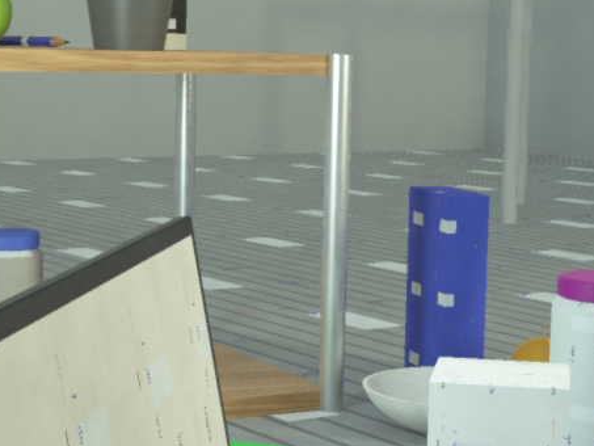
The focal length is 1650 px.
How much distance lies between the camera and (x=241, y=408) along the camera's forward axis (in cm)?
136.6

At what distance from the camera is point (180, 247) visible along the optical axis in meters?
0.75

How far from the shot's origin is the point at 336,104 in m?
1.37

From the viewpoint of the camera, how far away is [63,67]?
1.26 meters

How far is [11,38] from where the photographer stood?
149.5 centimetres

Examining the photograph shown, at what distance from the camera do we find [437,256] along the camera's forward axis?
1.49 metres

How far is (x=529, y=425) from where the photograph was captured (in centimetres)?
88.7

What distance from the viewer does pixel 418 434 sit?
1322 mm

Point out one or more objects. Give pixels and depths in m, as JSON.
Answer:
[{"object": "pencil", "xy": [29, 41], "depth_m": 1.474}, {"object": "box", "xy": [446, 274], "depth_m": 1.474}]
